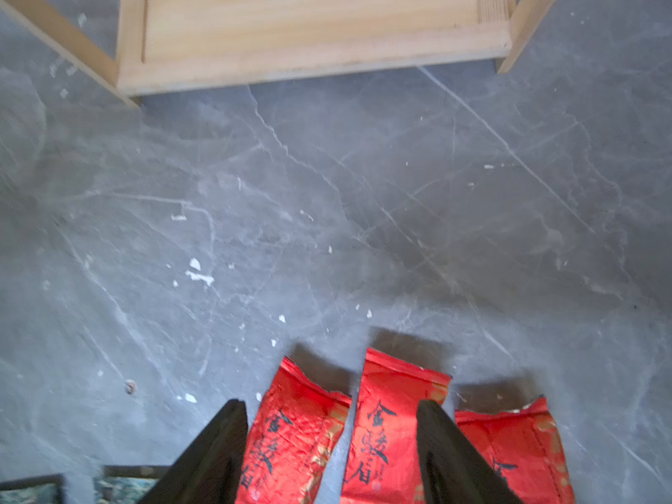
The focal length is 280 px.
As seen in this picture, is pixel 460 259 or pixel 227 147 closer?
pixel 460 259

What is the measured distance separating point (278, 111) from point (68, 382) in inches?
10.57

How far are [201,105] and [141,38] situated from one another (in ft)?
0.210

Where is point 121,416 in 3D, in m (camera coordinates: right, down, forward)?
(-0.168, 0.120, 0.215)

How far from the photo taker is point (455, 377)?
0.659ft

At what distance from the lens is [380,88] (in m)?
0.228

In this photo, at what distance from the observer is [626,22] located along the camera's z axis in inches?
8.64

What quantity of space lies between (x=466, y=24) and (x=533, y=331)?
206 mm

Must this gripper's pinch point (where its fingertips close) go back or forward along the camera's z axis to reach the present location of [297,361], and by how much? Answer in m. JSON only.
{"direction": "forward", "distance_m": 0.115}

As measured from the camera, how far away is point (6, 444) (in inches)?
8.69

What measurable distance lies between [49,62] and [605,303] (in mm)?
497

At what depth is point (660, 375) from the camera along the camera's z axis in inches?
7.54

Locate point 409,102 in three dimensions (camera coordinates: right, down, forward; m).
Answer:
(0.057, -0.110, 0.225)

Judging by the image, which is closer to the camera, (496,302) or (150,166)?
(496,302)

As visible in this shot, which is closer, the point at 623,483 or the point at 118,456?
the point at 623,483

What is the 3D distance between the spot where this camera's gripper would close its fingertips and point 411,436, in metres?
0.113

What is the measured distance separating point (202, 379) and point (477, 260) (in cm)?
22.1

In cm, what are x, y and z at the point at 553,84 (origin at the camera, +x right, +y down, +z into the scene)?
(16.2, -11.7, 21.8)

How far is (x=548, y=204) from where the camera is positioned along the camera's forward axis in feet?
0.686

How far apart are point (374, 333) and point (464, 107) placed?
174 millimetres

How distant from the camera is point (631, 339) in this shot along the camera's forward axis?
195mm

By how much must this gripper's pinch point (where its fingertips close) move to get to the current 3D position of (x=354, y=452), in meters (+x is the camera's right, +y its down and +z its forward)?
(0.014, 0.070, 0.088)

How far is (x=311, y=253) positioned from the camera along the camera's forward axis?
8.57 inches

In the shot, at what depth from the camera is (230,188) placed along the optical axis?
0.228 metres

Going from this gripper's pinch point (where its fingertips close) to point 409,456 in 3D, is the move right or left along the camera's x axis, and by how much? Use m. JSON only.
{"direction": "right", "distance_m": 0.049}
